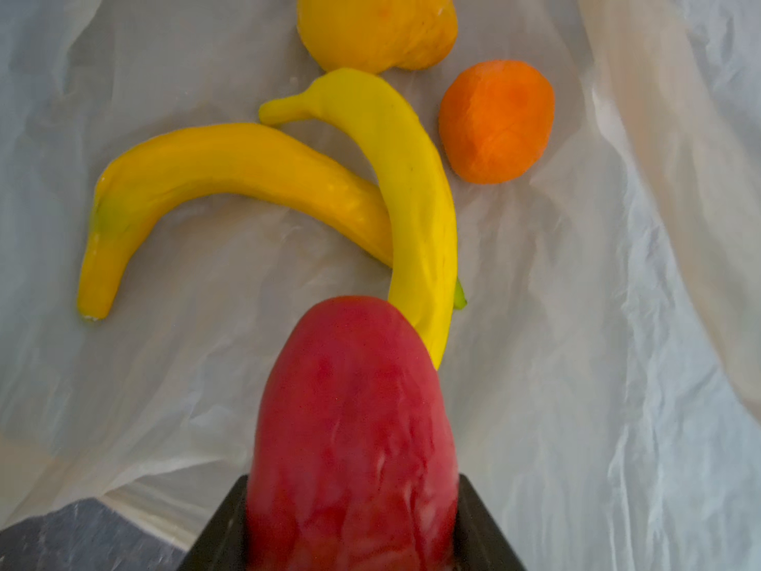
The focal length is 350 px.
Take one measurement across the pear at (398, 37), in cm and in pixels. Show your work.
Physical size: about 8.0 cm
Edges: (300, 37), (456, 37)
Apparent size = 456 - 300 = 156 px
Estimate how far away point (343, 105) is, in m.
0.156
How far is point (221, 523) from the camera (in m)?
0.074
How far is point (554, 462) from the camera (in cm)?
22.2
